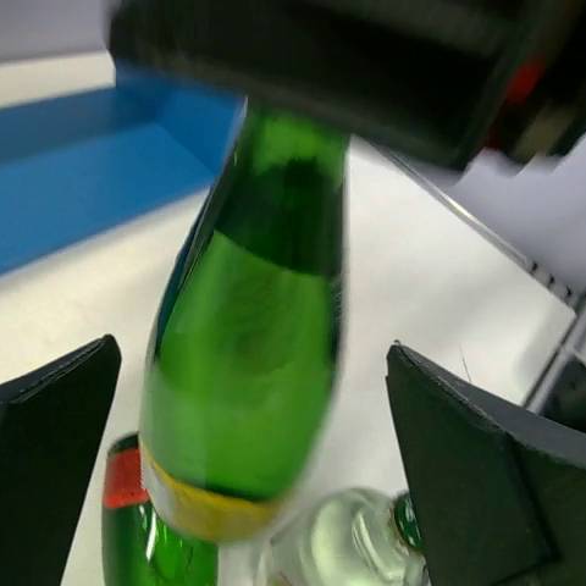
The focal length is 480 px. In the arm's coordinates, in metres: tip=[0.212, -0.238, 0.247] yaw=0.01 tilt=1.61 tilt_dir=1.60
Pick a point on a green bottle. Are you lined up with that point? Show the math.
Green bottle: at (143, 554)
Spot straight below the gripper: (251, 352)
Offset right in the image ≈ -0.010 m
Offset up in the image ≈ -0.018 m
Image right, in the arm's axes = (cos(yaw), sin(yaw)) = (cos(0.01), sin(0.01)) = (1.000, 0.010)
Image up, in the arm's axes = (-sin(yaw), cos(yaw)) = (-0.010, 1.000)
Move = offset right × image right + offset up × image up = -0.010 × (1.000, 0.010) + (-0.018) × (-0.010, 1.000) = (-0.010, -0.018) m
Target = tip + move = (0.212, -0.238) + (-0.010, -0.018) = (0.202, -0.256) m
Distance to move = √((-0.010)² + (-0.018)²) = 0.021 m
Lined up (within 0.02 m)? 0.021 ≥ 0.02, so no
